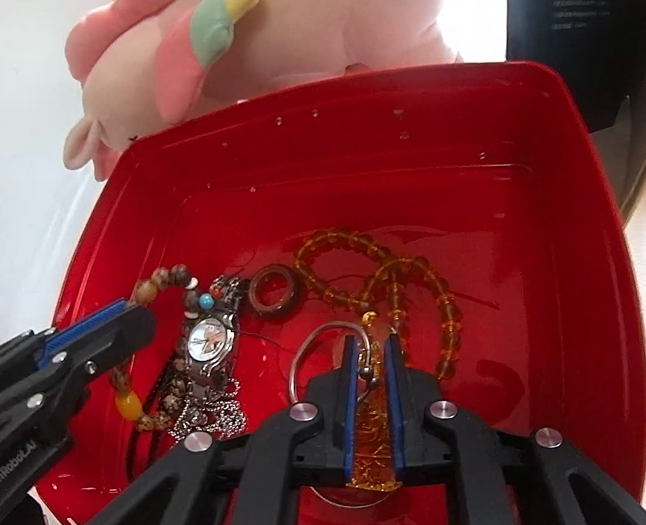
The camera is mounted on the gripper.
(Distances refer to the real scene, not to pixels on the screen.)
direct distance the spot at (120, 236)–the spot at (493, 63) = 23.0 cm.
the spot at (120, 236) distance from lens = 19.8 cm.
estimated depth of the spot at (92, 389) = 16.7 cm.
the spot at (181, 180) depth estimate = 22.7 cm.
